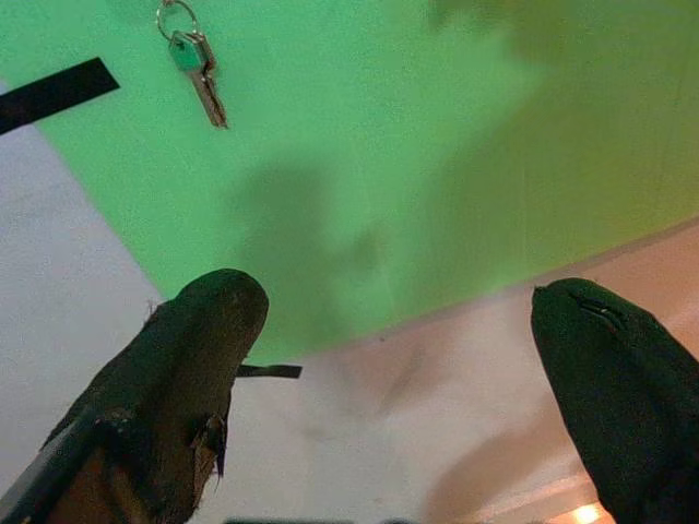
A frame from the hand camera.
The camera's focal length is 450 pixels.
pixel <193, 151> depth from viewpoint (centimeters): 26
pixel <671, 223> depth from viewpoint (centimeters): 39
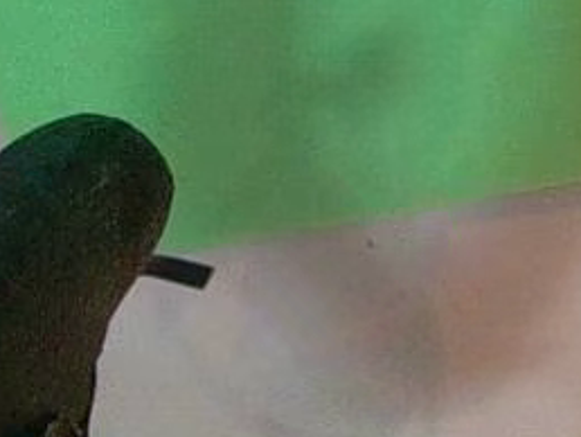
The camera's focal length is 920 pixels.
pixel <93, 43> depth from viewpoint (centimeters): 36
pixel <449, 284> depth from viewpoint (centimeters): 48
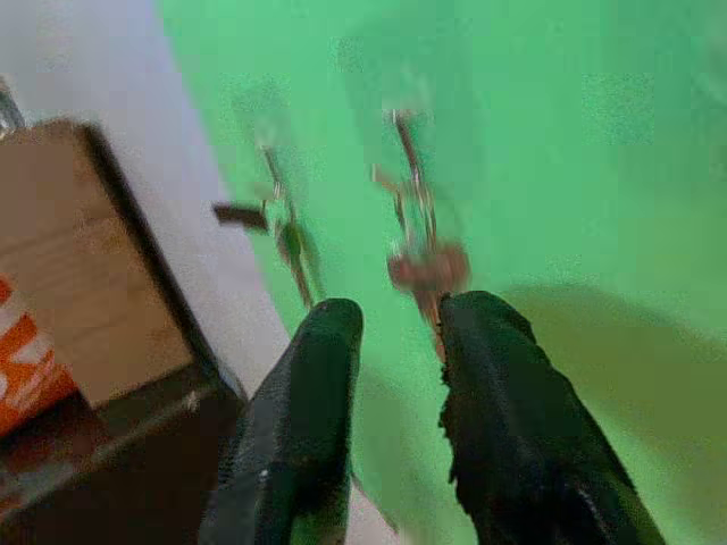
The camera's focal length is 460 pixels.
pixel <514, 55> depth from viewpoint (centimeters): 10
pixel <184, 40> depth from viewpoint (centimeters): 24
